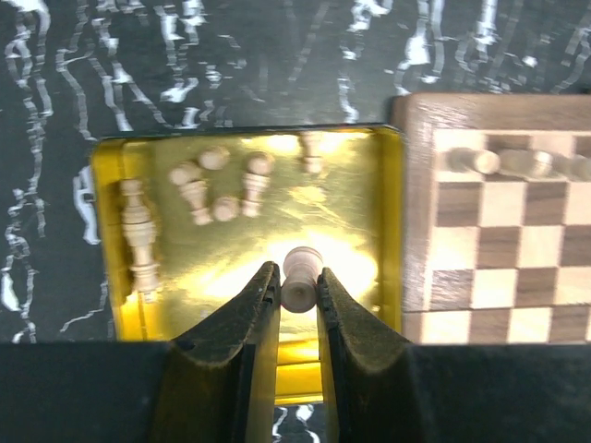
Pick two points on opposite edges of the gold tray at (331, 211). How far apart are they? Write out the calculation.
Real size ≈ 17.6 cm
Edge pixels: (101, 237), (401, 227)
Size in pixels = √((401 - 101)² + (237 - 227)²) = 300 px
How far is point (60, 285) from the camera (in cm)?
27.0
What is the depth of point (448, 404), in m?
0.030
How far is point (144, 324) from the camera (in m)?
0.274
